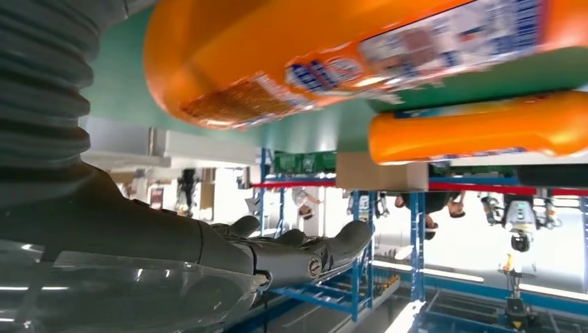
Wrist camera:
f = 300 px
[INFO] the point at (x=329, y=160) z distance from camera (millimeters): 2970
